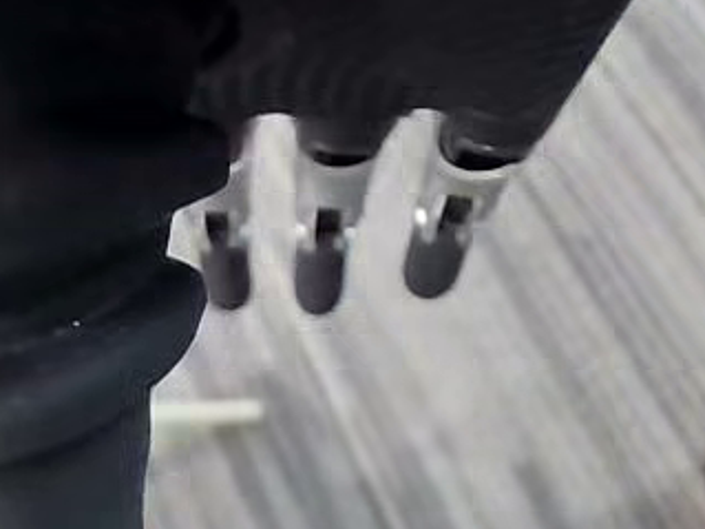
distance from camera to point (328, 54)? Its depth is about 0.083 m.
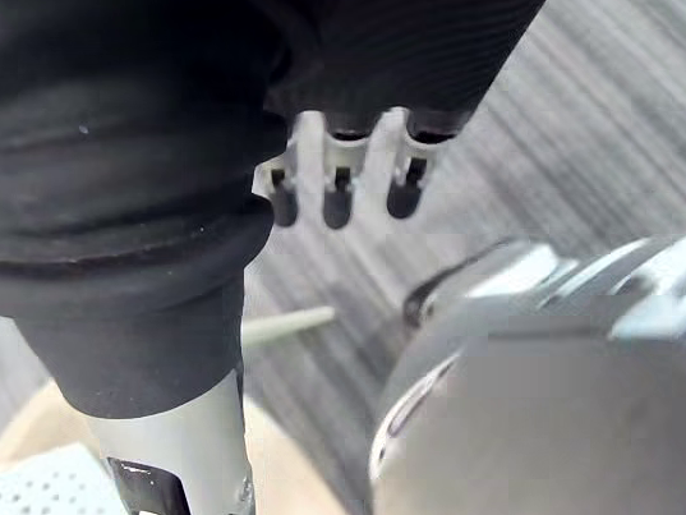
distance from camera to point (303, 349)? Its depth is about 0.667 m.
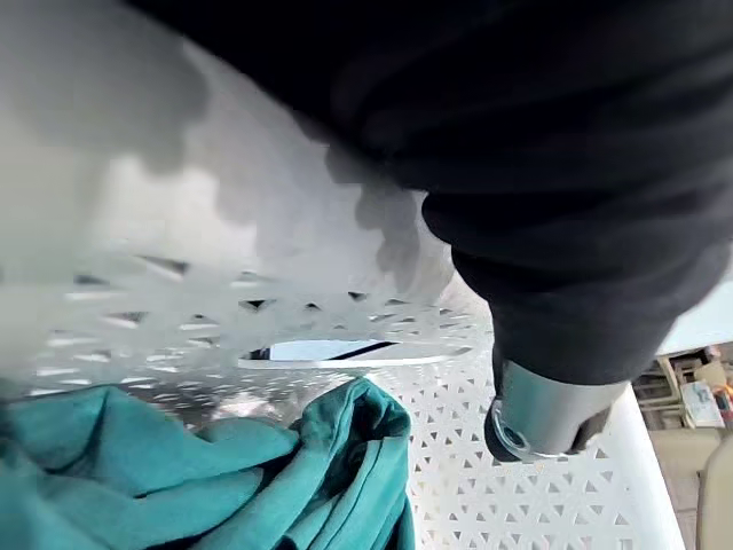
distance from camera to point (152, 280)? Its depth is about 0.073 m.
